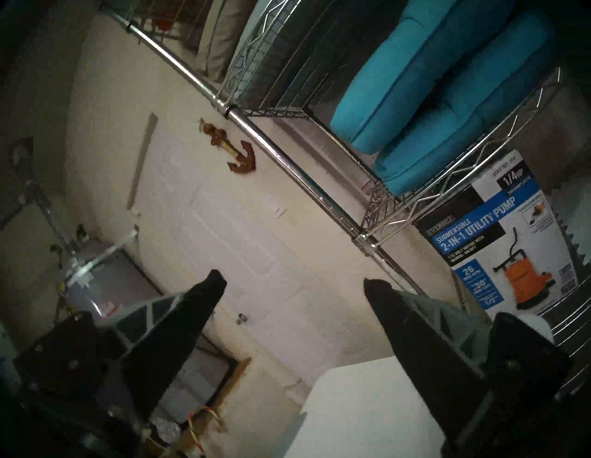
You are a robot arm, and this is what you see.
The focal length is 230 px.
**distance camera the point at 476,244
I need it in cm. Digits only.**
34.5

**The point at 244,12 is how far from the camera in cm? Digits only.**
35.3

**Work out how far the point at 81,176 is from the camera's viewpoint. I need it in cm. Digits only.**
171.3

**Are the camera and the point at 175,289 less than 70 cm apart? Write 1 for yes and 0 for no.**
0

